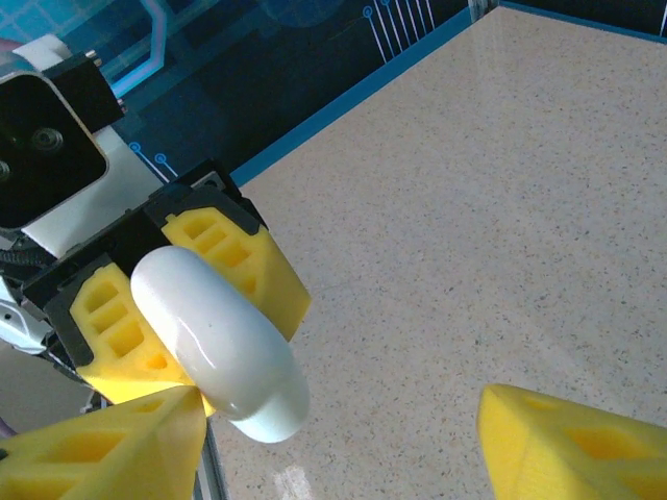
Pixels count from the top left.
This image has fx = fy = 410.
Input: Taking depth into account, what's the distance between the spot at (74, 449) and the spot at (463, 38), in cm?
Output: 78.2 centimetres.
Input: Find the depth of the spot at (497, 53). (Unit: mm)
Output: 624 millimetres.
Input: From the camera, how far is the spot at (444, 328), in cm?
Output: 40.2 centimetres.
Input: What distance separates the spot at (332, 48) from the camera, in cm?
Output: 70.2 centimetres.
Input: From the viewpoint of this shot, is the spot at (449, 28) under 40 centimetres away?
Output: Nope.
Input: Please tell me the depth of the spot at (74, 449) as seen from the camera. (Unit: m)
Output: 0.070 metres.
